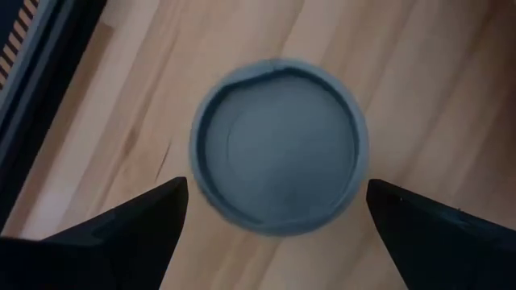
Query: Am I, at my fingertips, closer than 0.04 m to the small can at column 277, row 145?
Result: yes
